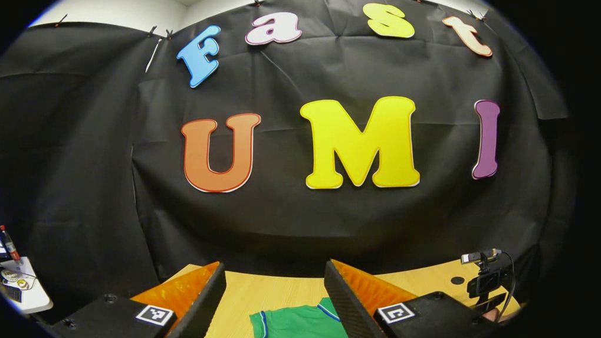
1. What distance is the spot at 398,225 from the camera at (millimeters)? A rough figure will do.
477 mm
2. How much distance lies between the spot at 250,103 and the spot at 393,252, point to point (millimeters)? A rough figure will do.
666 mm
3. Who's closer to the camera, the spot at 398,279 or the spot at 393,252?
the spot at 398,279
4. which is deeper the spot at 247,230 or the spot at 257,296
the spot at 247,230
